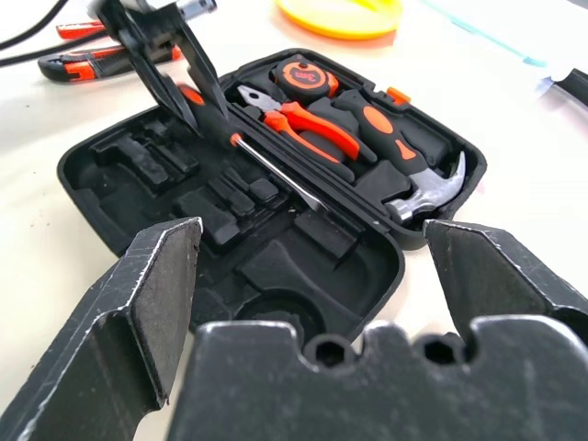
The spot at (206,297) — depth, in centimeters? The depth is 22.3 cm.
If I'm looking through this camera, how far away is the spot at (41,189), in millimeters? Around 284 mm.
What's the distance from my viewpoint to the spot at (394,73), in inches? It's 18.0 in away.
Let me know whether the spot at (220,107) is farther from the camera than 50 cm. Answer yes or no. No.
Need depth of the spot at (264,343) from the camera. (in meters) That's 0.048 m.
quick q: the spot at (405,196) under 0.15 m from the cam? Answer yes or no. No.
